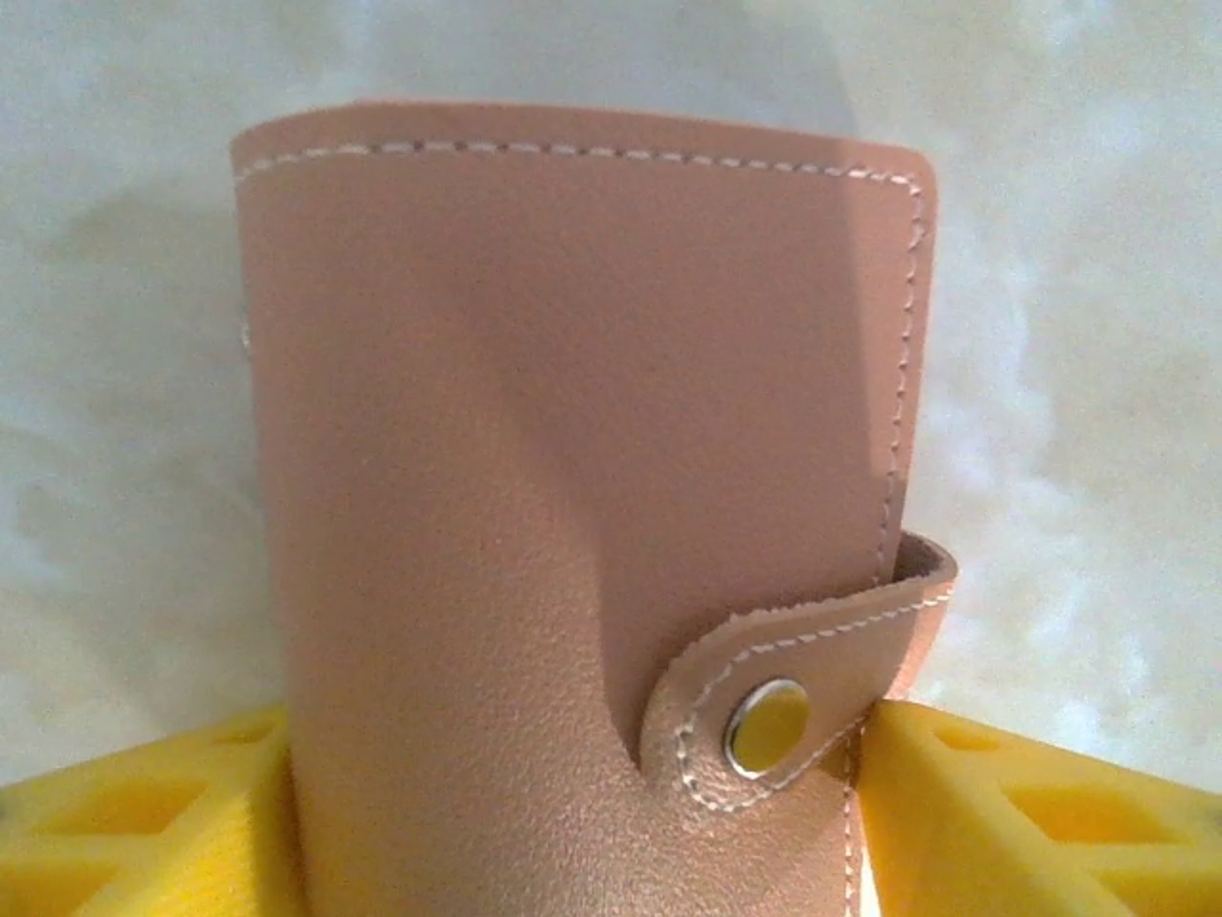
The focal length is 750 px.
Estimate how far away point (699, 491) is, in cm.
6.8
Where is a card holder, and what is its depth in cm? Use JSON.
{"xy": [571, 440], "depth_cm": 6.2}
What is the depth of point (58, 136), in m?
0.077
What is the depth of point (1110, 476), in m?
0.109
